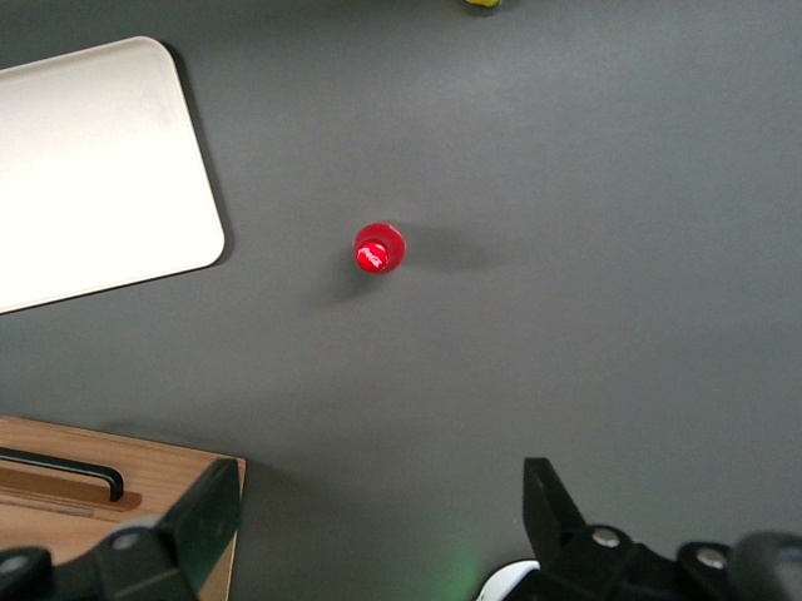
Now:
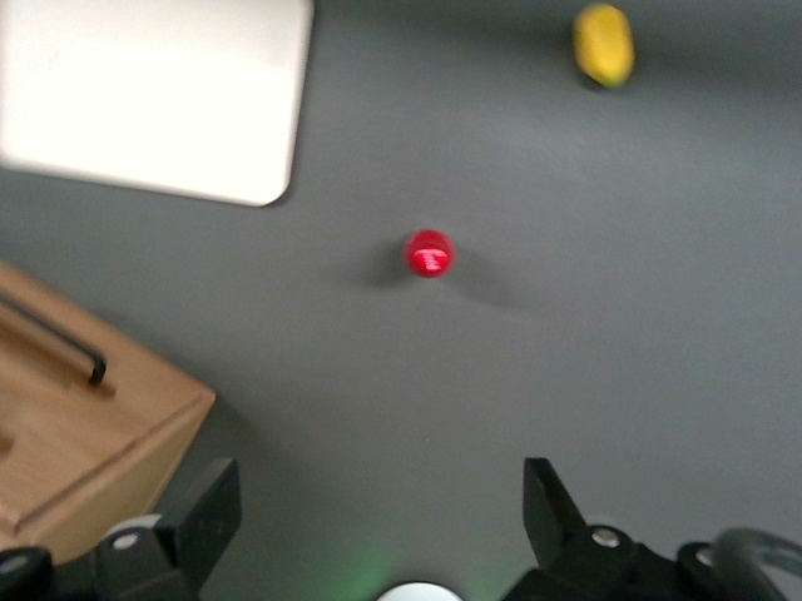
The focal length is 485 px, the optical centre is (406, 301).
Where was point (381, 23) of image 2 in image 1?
[246, 40]
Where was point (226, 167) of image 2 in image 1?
[161, 243]
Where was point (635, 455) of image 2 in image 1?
[676, 359]
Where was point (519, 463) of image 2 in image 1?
[563, 413]
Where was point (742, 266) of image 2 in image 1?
[708, 127]
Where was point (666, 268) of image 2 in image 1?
[630, 162]
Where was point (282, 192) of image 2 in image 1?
[225, 242]
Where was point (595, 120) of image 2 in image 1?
[497, 44]
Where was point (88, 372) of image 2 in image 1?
[107, 492]
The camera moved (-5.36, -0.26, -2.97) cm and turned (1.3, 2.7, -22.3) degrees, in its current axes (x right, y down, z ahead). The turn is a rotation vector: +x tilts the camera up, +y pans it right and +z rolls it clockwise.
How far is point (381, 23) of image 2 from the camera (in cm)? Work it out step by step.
Same point in image 1: (246, 40)
Lens distortion: small
Without the rotation = (246, 40) rotated by (-1.3, -2.7, 22.3) degrees = (333, 6)
Parallax in x = 333 − 381 = -48 px
Pixels from centre = 333 − 406 = -73 px
Depth = (focal length × move right − pixels from centre × move ahead) ÷ parallax = (485 × (-5.36) − (-73) × (-2.97)) ÷ (-48) = (-2599.6 − 216.81) ÷ (-48) = -2816.41 ÷ (-48) = 58.7 cm
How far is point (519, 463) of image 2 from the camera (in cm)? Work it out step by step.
Same point in image 1: (563, 413)
Lens distortion: small
Without the rotation = (563, 413) rotated by (-1.3, -2.7, 22.3) degrees = (484, 470)
Parallax in x = 484 − 519 = -35 px
Pixels from centre = 484 − 406 = 78 px
Depth = (focal length × move right − pixels from centre × move ahead) ÷ parallax = (485 × (-5.36) − 78 × (-2.97)) ÷ (-35) = (-2599.6 − (-231.66)) ÷ (-35) = -2367.94 ÷ (-35) = 67.7 cm
